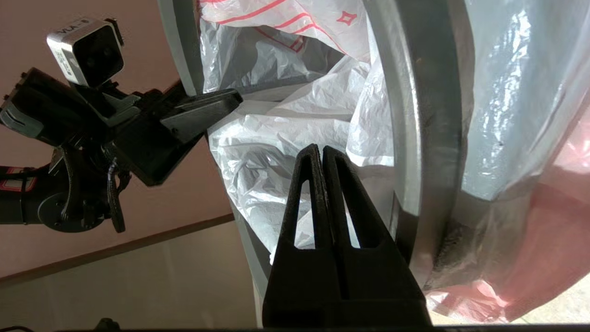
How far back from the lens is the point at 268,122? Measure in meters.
0.254 meters
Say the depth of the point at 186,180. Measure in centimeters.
68.2 centimeters
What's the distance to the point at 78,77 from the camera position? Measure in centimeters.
25.1 centimeters
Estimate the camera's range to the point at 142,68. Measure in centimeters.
56.4 centimeters
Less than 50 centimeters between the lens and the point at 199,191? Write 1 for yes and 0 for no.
0
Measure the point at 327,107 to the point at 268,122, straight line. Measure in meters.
0.054 meters
